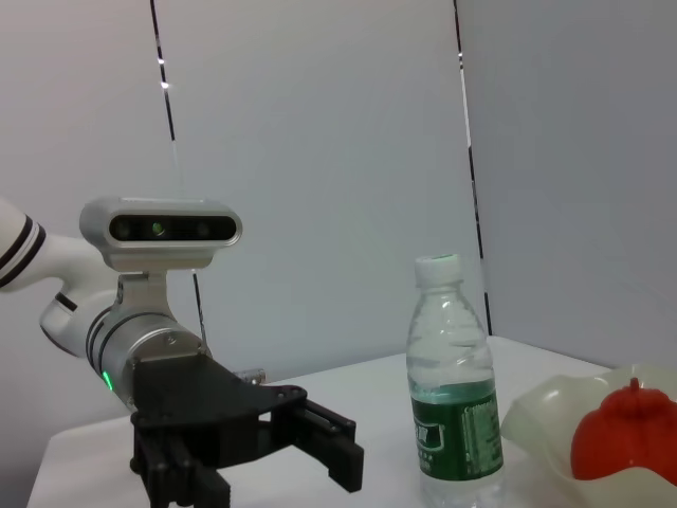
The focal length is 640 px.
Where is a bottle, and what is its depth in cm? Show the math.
Pixel: (450, 365)
Edge pixels: (409, 388), (493, 378)
Size in pixels = sqrt((493 - 409)**2 + (388 - 378)**2) = 85 px
Real size ~ 5.7 cm
Depth = focal length * real size / size in pixels = 640 * 5.7 / 85 = 42.9 cm
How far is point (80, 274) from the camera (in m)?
0.477
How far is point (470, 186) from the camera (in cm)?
91.6
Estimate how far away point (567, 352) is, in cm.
78.6
